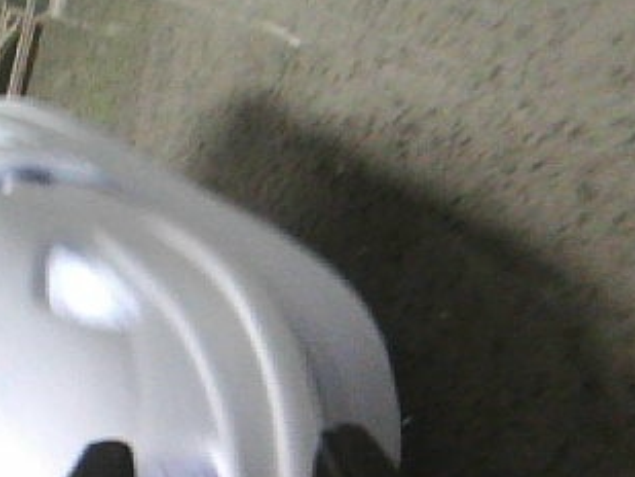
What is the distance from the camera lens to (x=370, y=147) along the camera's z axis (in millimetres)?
281

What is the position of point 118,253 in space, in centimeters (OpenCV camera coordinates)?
(-3.7, 0.3, 18.6)

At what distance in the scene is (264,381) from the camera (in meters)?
0.16

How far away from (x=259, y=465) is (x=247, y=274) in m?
0.04

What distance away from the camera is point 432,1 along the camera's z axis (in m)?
0.27

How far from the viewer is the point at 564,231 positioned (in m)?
0.20

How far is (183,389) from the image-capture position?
16.3 centimetres

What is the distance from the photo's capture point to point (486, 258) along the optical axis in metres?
0.23

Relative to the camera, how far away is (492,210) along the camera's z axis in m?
0.23

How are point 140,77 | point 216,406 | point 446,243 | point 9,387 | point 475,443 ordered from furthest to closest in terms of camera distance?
point 140,77
point 446,243
point 475,443
point 9,387
point 216,406

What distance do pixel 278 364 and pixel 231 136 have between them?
224 millimetres

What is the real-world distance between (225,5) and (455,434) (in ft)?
0.82

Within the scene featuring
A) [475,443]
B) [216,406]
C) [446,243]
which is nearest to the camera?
[216,406]

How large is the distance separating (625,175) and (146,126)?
31.7 cm

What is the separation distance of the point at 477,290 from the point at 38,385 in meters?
0.10

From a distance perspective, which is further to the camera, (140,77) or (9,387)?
(140,77)

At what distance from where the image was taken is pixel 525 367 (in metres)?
0.21

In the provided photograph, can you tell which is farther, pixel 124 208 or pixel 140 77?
pixel 140 77

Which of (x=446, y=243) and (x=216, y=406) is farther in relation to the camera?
(x=446, y=243)

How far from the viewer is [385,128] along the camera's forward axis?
10.88 inches

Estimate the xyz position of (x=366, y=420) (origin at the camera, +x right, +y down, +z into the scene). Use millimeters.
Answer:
(9, 32, 179)

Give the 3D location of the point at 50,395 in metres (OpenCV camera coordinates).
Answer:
(-0.049, 0.029, 0.180)

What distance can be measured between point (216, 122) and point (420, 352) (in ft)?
0.59
